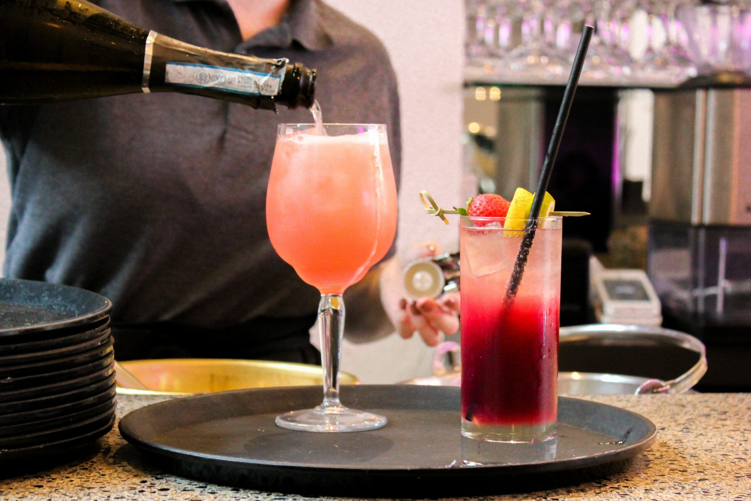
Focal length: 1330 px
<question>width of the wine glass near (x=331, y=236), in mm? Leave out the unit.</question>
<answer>88</answer>
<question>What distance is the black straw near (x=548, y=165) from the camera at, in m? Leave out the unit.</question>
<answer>0.812</answer>
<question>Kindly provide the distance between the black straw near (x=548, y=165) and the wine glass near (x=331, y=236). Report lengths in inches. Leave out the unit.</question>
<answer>8.1</answer>
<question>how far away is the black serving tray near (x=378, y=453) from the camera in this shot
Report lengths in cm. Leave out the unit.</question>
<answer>82.9</answer>
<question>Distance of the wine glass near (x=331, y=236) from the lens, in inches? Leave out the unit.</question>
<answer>37.8</answer>
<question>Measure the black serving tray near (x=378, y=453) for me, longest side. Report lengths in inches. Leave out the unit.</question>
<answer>13.1</answer>
